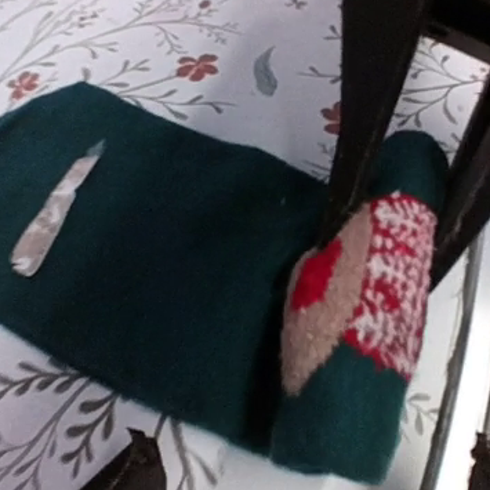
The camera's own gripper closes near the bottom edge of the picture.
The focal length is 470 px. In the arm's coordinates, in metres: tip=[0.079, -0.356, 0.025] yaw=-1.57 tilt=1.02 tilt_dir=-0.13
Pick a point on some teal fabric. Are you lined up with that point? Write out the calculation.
Teal fabric: at (156, 294)
Spot straight below the gripper: (314, 467)
Error right in the image ≈ -0.041 m
Error up in the image ≈ 0.045 m
Image right, in the arm's axes = (cos(yaw), sin(yaw)) = (cos(-1.57), sin(-1.57)) = (0.001, -1.000)
Image up, in the arm's axes = (-sin(yaw), cos(yaw)) = (1.000, 0.001)
Move = error right * image right + error up * image up = -0.041 * (0.001, -1.000) + 0.045 * (1.000, 0.001) = (0.045, 0.041) m
Target = tip + move = (0.079, -0.356) + (0.045, 0.041) = (0.124, -0.315) m
Length of the move = sqrt(0.045^2 + 0.041^2) = 0.061 m
Lined up (within 0.02 m)? 0.061 >= 0.02, so no
